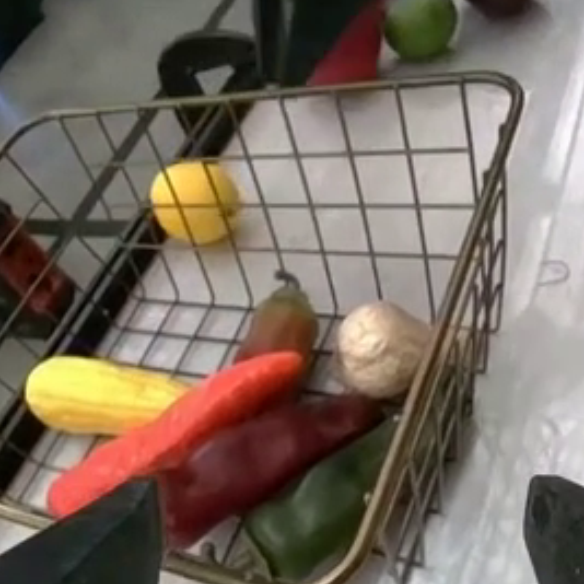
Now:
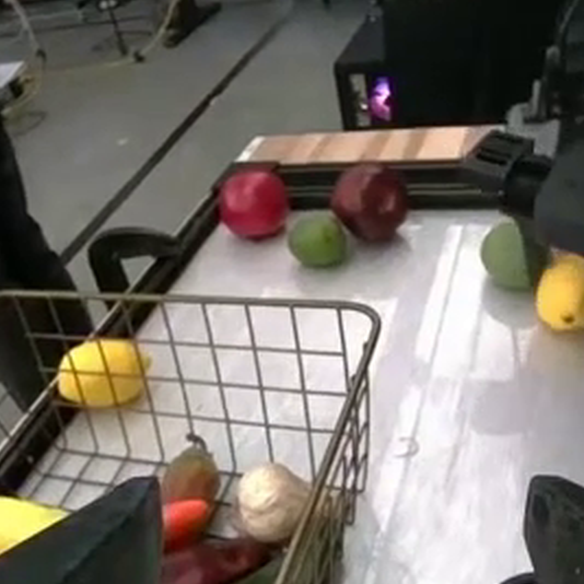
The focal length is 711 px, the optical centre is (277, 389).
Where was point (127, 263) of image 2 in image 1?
[204, 77]
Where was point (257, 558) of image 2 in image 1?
[365, 420]
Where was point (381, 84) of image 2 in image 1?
out of view
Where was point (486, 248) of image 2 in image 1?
out of view
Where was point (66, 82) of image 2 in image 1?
out of view
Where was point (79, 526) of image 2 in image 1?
on the gripper
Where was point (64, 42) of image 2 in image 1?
out of view
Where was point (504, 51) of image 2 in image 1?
out of view
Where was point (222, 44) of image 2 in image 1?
out of view
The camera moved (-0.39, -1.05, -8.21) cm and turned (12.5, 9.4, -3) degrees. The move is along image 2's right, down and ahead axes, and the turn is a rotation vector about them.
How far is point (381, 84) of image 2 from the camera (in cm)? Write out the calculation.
Same point in image 1: out of view, so can't triangulate
Estimated depth ~ 210.8 cm
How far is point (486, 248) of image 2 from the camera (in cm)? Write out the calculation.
Same point in image 1: out of view, so can't triangulate
Estimated depth ~ 57.0 cm
